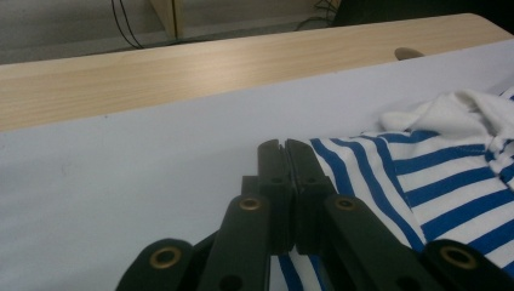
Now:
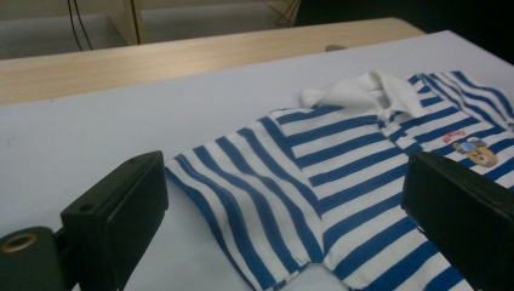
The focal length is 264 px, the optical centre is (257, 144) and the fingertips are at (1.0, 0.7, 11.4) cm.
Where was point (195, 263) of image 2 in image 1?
out of view
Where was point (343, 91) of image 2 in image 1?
[443, 114]
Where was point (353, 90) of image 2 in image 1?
[454, 113]
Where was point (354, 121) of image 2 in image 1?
[457, 151]
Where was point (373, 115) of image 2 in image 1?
[480, 144]
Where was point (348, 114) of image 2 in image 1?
[447, 141]
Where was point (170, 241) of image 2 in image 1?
out of view
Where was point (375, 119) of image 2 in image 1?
[482, 149]
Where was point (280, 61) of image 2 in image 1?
[351, 70]
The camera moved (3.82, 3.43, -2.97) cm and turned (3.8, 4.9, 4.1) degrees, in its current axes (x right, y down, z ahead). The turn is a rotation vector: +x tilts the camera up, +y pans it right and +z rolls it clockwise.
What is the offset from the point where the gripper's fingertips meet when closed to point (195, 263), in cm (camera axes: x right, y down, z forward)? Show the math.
Same point in image 1: out of view, so can't triangulate
Depth ≈ 14.5 cm
Right of the camera = (x − centre x) × depth ÷ focal length = (195 − 257) × 14.5 ÷ 264 = -3.4 cm
Down from the camera = (y − centre y) × depth ÷ focal length = (263 − 144) × 14.5 ÷ 264 = 6.5 cm
Offset = (right, down, depth) − fingertips = (-3.4, 6.5, 14.5) − (1.0, 0.7, 11.4) = (-4.4, 5.8, 3.1) cm
Is that point where the fingertips would close? no
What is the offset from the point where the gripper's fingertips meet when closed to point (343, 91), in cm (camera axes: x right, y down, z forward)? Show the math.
Same point in image 1: (443, 114)
Lens distortion: small
Corrected for the turn = (443, 114) rotated by (-3.8, -4.9, -4.1) degrees = (408, 121)
Shift in x = 408 − 343 = 65 px
Pixels from centre = 408 − 257 = 151 px
Depth = (focal length × move right − pixels from centre × move ahead) ÷ shift = (264 × 3.82 − 151 × (-2.97)) ÷ 65 = (1008.48 − (-448.47)) ÷ 65 = 1456.95 ÷ 65 = 22.4 cm
Right of the camera = (x − centre x) × depth ÷ focal length = (343 − 257) × 22.4 ÷ 264 = 7.3 cm
Down from the camera = (y − centre y) × depth ÷ focal length = (91 − 144) × 22.4 ÷ 264 = -4.5 cm
Offset = (right, down, depth) − fingertips = (7.3, -4.5, 22.4) − (1.0, 0.7, 11.4) = (6.3, -5.2, 11.0) cm
Is that point where the fingertips would close? no
